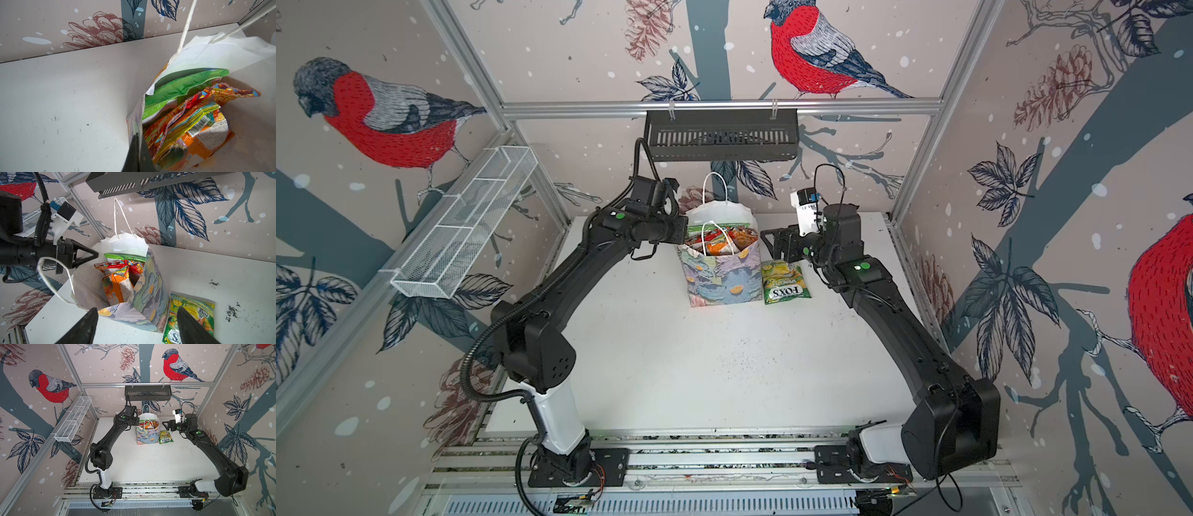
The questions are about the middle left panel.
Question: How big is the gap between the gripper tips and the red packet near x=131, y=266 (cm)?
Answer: 17.8

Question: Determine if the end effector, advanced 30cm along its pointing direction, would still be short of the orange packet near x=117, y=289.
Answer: No

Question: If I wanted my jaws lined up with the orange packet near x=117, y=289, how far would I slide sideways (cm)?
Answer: 5.6 left

